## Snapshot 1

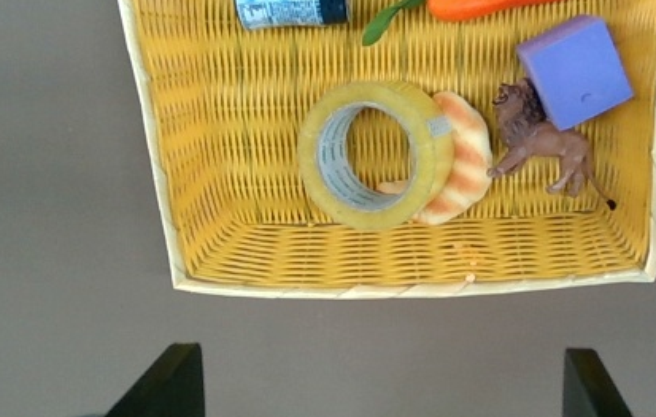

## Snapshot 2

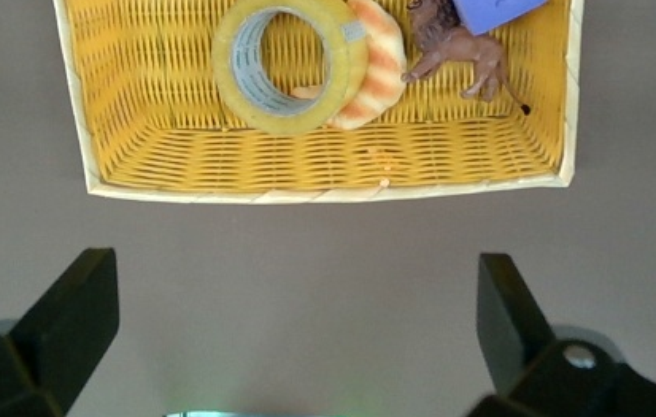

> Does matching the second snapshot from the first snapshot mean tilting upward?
no
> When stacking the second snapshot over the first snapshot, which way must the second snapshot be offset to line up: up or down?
down
